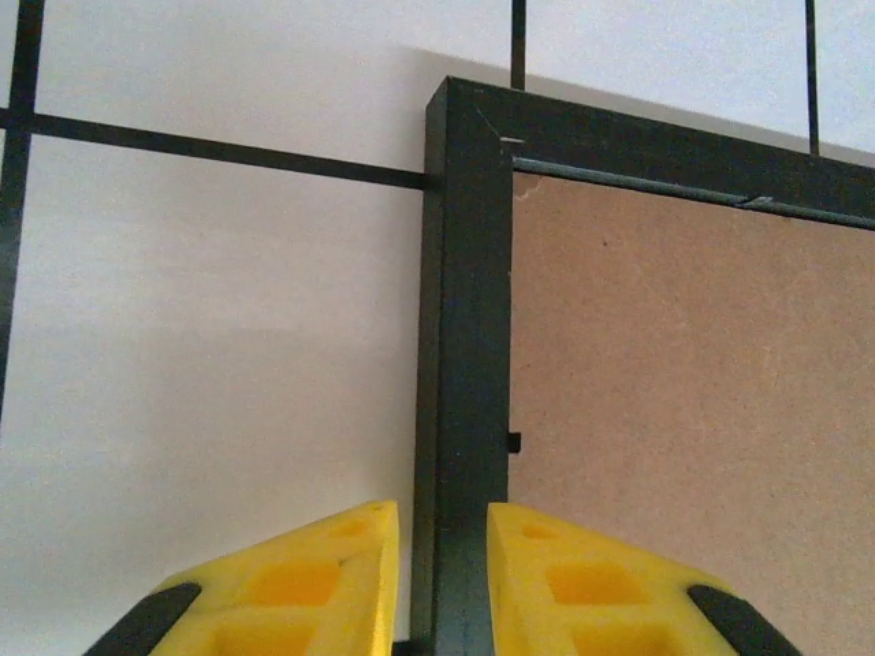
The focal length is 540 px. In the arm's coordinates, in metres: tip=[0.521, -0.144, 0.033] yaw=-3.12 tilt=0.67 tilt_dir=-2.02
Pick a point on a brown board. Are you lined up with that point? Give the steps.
Brown board: pixel (693, 338)
Where the gripper would land if lowered vertically: (425, 517)
Error right in the picture ≈ 0.073 m
Error up in the picture ≈ 0.037 m
Picture right, in the arm's axes = (cos(yaw), sin(yaw)) = (cos(-3.12), sin(-3.12)) = (-1.000, -0.022)
Picture up, in the arm's axes = (-sin(yaw), cos(yaw)) = (0.022, -1.000)
Move = error right · picture right + error up · picture up = 0.073 · (-1.000, -0.022) + 0.037 · (0.022, -1.000) = (-0.072, -0.039) m
Goal = tip + move = (0.521, -0.144) + (-0.072, -0.039) = (0.449, -0.183) m
Length of the move = √((-0.072)² + (-0.039)²) = 0.082 m
Lined up (within 0.02 m)? 0.082 ≥ 0.02, so no
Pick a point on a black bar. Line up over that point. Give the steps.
Black bar: pixel (812, 64)
Where the gripper would land if lowered vertically: (425, 517)
Error right in the picture ≈ 0.128 m
Error up in the picture ≈ 0.124 m
Picture right, in the arm's axes = (cos(yaw), sin(yaw)) = (cos(-3.12), sin(-3.12)) = (-1.000, -0.022)
Picture up, in the arm's axes = (-sin(yaw), cos(yaw)) = (0.022, -1.000)
Move = error right · picture right + error up · picture up = 0.128 · (-1.000, -0.022) + 0.124 · (0.022, -1.000) = (-0.125, -0.127) m
Goal = tip + move = (0.521, -0.144) + (-0.125, -0.127) = (0.396, -0.271) m
Length of the move = √((-0.125)² + (-0.127)²) = 0.178 m
Already lined up (within 0.02 m)? 0.178 ≥ 0.02, so no
